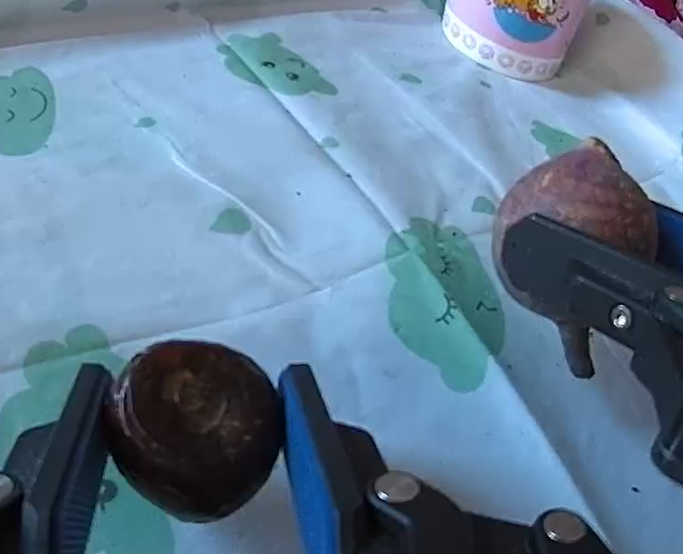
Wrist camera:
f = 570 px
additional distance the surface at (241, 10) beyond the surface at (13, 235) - 13.4 cm.
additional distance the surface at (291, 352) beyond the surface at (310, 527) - 7.3 cm.
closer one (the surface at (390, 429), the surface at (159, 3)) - The surface at (390, 429).
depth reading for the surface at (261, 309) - 16.5 cm.
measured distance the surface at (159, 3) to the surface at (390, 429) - 24.3 cm.
